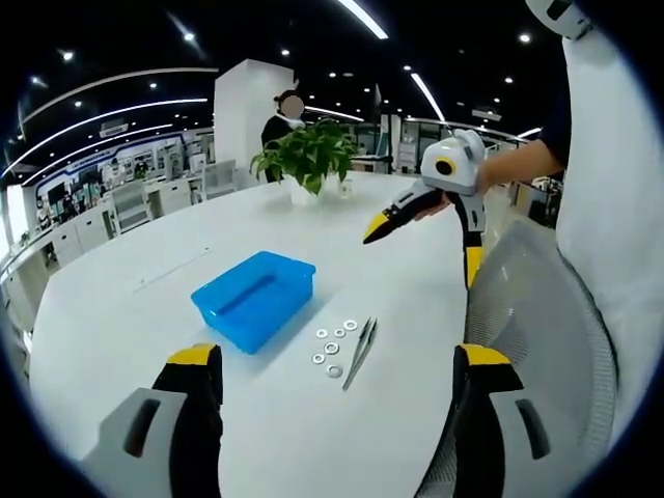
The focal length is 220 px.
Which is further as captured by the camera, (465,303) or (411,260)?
(411,260)

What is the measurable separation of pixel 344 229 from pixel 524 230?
460 millimetres

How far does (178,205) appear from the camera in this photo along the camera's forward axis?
210.3 centimetres

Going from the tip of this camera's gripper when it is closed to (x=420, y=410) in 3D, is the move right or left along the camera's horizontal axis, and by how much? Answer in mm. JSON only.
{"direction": "right", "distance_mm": 85}

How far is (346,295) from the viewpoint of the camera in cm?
36.0

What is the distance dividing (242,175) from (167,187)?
1.266 m

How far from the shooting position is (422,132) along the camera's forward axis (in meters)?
4.824

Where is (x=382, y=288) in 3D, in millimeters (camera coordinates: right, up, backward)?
(80, -69, -374)

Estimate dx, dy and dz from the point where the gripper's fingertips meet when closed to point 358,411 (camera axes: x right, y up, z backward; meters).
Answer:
(0.019, -0.108, -0.064)

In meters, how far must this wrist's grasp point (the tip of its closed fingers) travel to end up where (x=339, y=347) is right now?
0.160

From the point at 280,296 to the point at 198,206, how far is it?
33.26 inches

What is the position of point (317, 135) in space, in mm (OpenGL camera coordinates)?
(-69, 425, -738)

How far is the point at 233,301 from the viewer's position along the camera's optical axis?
32.7 centimetres

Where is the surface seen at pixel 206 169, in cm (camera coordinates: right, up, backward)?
(-151.5, 93.4, -211.8)

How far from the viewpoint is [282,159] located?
0.722 metres

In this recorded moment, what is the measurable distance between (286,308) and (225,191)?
8.823ft

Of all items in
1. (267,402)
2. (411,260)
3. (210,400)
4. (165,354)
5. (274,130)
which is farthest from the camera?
(274,130)

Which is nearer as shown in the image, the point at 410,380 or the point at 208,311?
the point at 410,380

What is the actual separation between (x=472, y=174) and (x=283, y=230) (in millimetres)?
503

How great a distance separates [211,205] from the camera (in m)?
0.900

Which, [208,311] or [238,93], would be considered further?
[238,93]

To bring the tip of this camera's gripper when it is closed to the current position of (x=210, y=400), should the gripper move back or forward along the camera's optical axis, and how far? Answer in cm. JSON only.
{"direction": "back", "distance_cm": 5.6}

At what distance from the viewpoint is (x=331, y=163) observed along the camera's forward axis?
0.746 metres

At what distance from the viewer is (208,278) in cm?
38.7

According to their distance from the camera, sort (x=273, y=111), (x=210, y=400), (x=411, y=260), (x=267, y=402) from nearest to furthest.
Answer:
(x=210, y=400)
(x=267, y=402)
(x=411, y=260)
(x=273, y=111)

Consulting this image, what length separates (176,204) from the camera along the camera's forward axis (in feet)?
6.802

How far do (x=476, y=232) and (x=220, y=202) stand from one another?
1.050 m
